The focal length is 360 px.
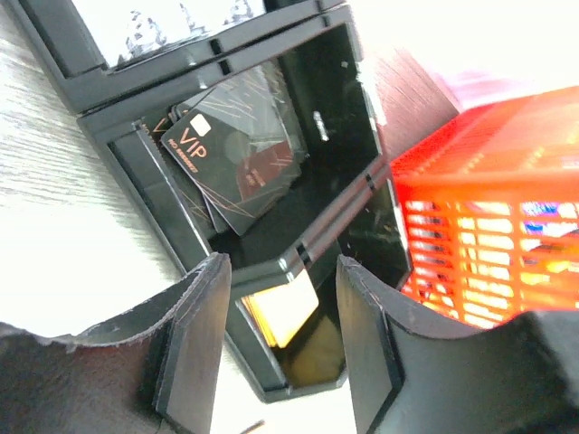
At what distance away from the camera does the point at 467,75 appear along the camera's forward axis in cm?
57.9

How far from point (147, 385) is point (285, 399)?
23.9 centimetres

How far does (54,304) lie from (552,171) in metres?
0.336

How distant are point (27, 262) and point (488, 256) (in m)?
0.329

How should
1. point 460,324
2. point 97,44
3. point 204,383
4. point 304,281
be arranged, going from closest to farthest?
point 460,324 → point 204,383 → point 97,44 → point 304,281

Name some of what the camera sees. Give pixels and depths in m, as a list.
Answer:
- glossy black card (237, 157): 0.245 m
- yellow card (282, 311): 0.287 m

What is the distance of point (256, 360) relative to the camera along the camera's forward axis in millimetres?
258

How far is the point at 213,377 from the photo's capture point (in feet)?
0.372

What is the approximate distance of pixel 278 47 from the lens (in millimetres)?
194

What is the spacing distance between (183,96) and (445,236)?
0.866 feet

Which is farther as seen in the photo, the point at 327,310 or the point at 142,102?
the point at 327,310

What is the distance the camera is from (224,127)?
0.237 m

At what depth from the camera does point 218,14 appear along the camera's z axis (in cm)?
23.1

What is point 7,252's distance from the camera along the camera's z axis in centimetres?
17.7

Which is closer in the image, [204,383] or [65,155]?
[204,383]

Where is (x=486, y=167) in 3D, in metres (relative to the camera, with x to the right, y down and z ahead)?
(0.172, -0.045, 0.309)

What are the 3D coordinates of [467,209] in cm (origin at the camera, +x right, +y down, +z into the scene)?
(15.1, -0.8, 30.2)

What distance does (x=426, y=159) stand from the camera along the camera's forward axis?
0.394 m
